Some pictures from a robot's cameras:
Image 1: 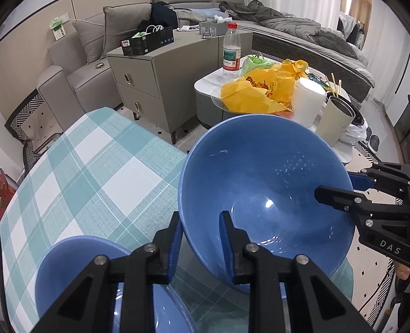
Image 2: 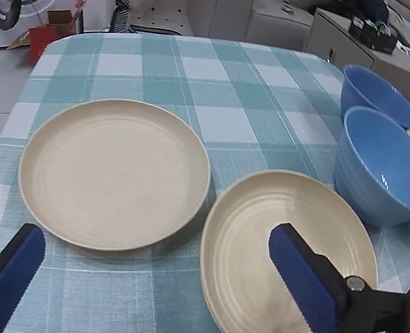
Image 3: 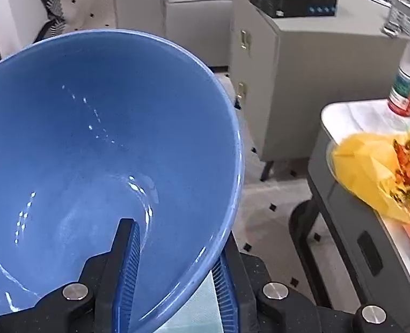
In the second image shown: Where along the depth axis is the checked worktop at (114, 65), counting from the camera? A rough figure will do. approx. 42 centimeters
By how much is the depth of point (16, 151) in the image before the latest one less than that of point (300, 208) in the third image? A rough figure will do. 63 centimeters
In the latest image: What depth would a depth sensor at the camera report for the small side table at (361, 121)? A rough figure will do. approx. 62 centimeters
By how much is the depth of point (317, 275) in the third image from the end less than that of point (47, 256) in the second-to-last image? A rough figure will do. 15 centimeters
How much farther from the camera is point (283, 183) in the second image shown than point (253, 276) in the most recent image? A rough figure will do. 20 centimeters
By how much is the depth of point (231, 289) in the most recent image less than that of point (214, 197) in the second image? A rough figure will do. 21 centimeters
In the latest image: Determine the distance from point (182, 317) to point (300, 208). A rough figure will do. approx. 67 centimeters
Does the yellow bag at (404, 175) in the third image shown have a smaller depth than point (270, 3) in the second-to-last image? yes
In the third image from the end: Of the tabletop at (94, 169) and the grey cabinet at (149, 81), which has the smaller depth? the tabletop
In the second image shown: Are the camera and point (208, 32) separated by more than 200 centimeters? no
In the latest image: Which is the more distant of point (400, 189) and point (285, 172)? point (285, 172)
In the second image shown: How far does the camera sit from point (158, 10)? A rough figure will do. approx. 170 centimeters
